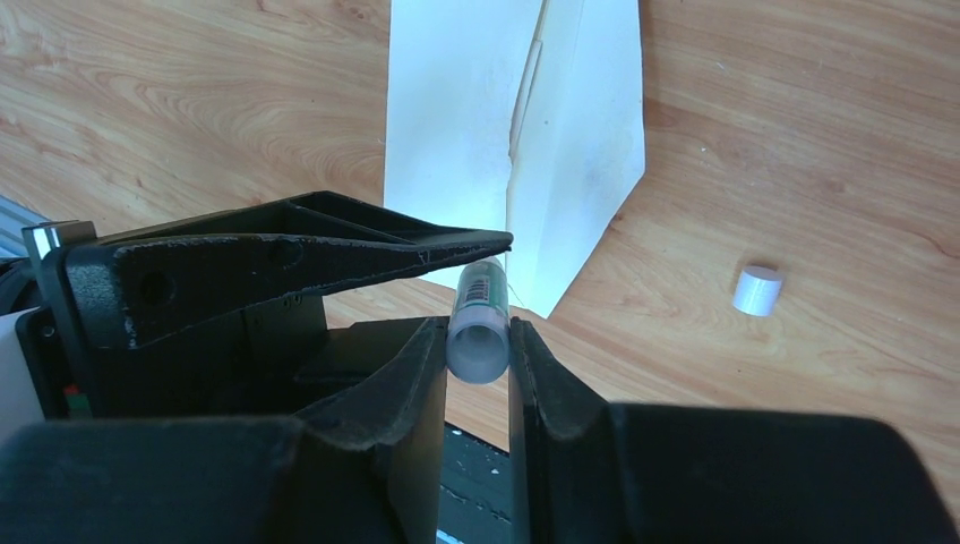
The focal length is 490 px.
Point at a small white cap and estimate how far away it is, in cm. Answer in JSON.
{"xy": [761, 280], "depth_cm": 25.0}
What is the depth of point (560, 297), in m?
0.315
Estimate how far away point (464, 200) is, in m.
0.311
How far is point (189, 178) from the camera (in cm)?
39.5
